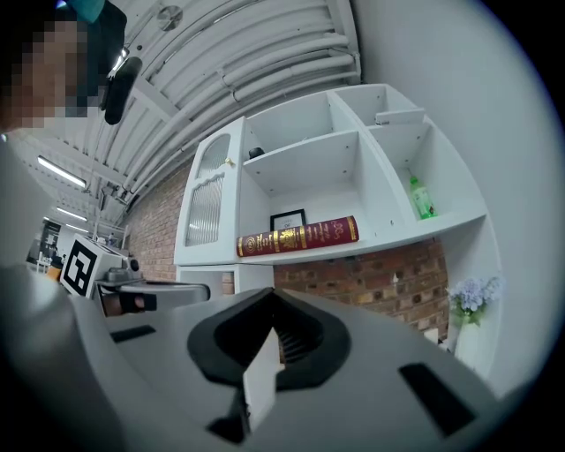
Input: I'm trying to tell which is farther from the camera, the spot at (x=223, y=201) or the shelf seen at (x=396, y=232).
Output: the spot at (x=223, y=201)
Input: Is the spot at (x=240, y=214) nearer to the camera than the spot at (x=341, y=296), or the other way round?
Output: the spot at (x=240, y=214)
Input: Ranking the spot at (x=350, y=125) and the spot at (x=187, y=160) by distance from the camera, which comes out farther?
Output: the spot at (x=187, y=160)
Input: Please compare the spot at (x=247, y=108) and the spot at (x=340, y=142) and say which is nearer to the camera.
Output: the spot at (x=340, y=142)
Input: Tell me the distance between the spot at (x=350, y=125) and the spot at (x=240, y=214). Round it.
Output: 46 cm
